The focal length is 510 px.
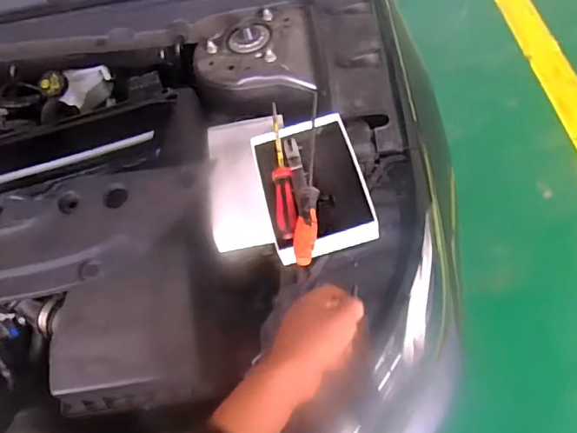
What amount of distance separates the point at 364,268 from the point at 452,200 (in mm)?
273

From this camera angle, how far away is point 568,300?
1407 millimetres

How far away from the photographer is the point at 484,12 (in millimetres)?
1965

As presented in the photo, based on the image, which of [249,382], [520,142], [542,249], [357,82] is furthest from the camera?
[520,142]

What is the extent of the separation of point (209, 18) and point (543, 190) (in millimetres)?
1170

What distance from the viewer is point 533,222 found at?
1.516 meters

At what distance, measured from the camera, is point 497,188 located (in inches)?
62.27

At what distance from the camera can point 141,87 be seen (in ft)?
2.653

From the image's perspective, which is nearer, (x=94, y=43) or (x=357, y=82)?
(x=357, y=82)

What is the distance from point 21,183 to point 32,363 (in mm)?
305

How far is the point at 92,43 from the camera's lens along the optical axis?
92.2 cm

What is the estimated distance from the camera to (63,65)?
943mm

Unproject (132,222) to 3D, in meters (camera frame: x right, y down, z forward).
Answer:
(-0.221, 0.008, 0.721)

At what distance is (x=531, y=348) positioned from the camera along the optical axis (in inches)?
53.29

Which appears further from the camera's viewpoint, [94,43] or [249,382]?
[94,43]

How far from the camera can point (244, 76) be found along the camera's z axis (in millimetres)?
851

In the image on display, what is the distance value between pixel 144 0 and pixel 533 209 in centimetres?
122.7

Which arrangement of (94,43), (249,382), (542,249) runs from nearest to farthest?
(249,382), (94,43), (542,249)

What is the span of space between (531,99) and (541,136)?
143 mm

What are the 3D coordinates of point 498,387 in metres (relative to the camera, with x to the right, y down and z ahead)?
(0.545, 0.443, 1.320)

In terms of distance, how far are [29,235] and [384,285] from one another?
507 millimetres

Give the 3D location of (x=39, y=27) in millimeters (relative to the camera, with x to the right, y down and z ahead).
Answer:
(-476, -362, 973)

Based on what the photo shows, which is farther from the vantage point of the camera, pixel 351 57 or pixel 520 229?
pixel 520 229
